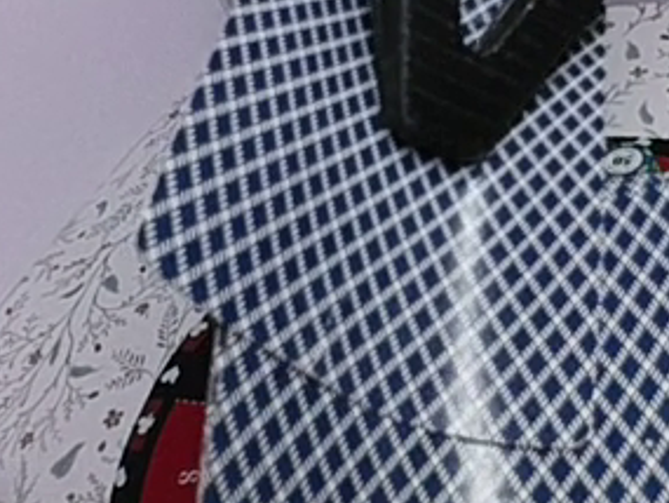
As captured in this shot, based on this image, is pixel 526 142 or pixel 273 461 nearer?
pixel 273 461

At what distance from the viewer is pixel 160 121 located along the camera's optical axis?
0.868 m

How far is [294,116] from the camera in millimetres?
93

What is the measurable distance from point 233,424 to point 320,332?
0.045 feet

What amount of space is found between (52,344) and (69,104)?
26.3 cm

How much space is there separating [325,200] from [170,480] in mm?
424

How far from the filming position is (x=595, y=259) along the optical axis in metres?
0.092

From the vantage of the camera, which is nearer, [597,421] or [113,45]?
[597,421]

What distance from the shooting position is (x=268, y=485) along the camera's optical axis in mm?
75

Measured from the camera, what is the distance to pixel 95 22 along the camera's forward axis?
31.10 inches

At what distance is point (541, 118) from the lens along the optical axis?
10.6 centimetres

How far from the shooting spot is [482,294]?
90mm

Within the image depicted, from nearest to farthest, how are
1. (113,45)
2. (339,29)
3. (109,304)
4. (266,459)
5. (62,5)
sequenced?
(266,459) → (339,29) → (109,304) → (62,5) → (113,45)

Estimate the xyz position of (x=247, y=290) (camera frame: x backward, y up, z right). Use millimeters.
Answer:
(-82, -4, -9)

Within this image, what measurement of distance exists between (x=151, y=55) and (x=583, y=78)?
2.670 feet

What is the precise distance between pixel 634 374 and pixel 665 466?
0.011 metres

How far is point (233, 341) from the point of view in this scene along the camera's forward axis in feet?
0.261

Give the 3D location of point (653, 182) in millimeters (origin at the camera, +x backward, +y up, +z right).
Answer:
(-98, 9, 41)

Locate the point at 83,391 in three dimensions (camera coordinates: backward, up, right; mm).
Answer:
(-576, -105, -188)

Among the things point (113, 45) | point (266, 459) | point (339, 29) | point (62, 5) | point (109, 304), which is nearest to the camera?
point (266, 459)

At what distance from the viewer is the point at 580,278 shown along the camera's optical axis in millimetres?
91

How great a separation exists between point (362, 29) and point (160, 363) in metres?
0.492
